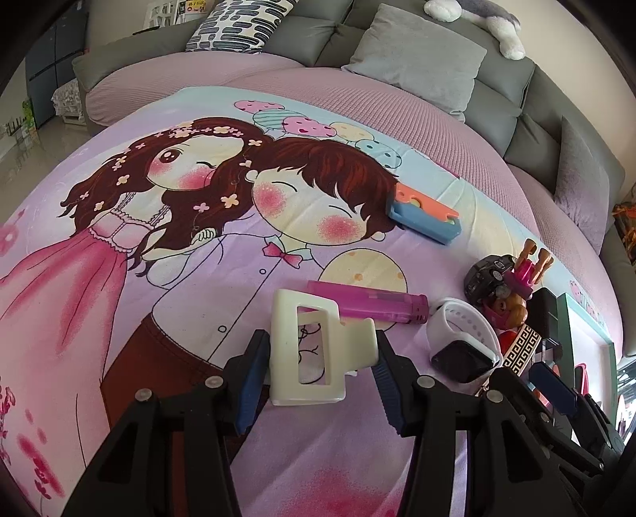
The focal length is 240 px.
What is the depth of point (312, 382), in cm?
11.6
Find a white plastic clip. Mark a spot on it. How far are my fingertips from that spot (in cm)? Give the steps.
Where the fingertips would meet: pixel (316, 337), depth ~ 13.1 cm
White plastic clip: pixel (349, 347), depth ~ 10.5 cm
Forward = object depth - fingertip depth = 10.5 - 13.1 = -2.6 cm
Right of the fingertips ~ 1.5 cm
Down from the fingertips ~ -0.2 cm
Total distance = sqrt(forward**2 + right**2 + down**2) = sqrt((-2.6)**2 + 1.5**2 + (-0.2)**2) = 3.0 cm
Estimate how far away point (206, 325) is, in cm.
11.8
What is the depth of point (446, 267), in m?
0.18
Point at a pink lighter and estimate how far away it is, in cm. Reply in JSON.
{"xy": [356, 302], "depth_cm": 14.0}
